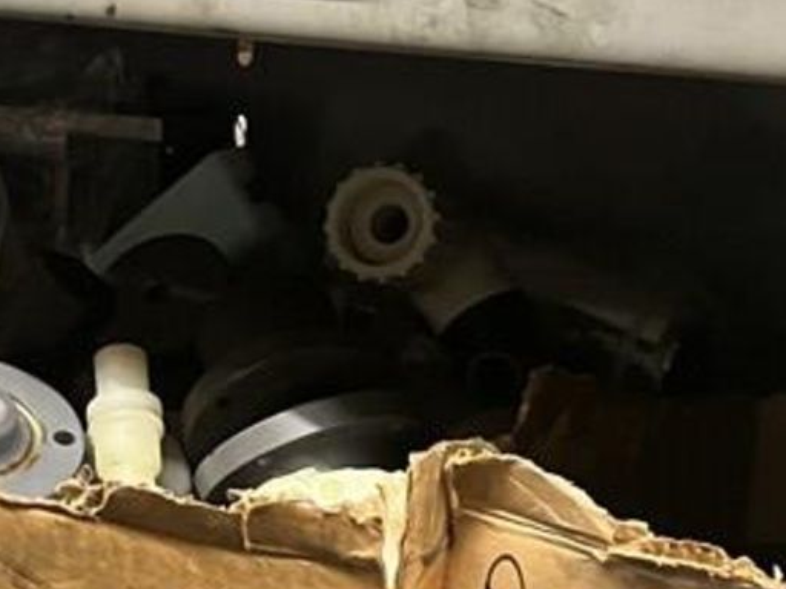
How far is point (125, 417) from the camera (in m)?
0.985
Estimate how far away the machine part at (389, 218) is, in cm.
112.5
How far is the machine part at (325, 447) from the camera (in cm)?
92.7
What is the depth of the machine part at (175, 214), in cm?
120.4
